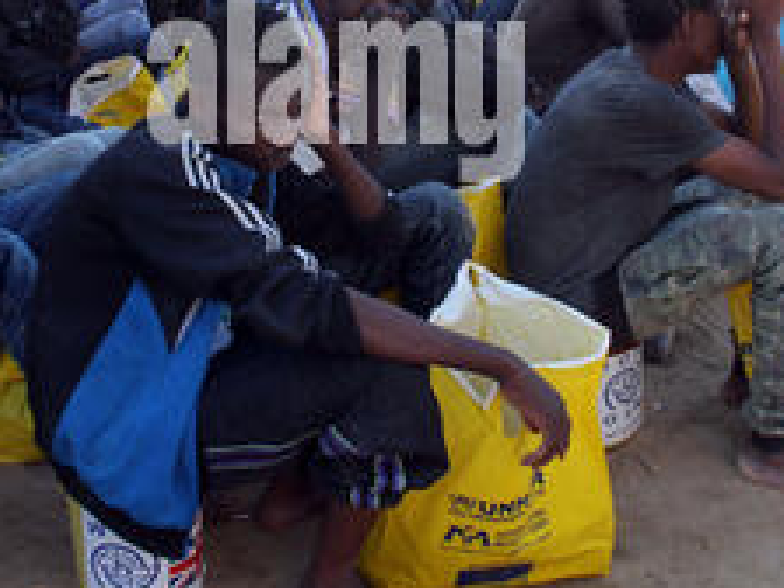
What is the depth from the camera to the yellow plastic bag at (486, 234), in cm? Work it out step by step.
Opposite edges: (496, 180), (498, 274)
Real span across the view ≈ 27.0 cm
Span in pixels = √((498 − 496)² + (274 − 180)²) = 94 px
Focal length ≈ 1180 px
Depth = focal length × real span ÷ span in pixels = 1180 × 27.0 ÷ 94 = 338.9 cm
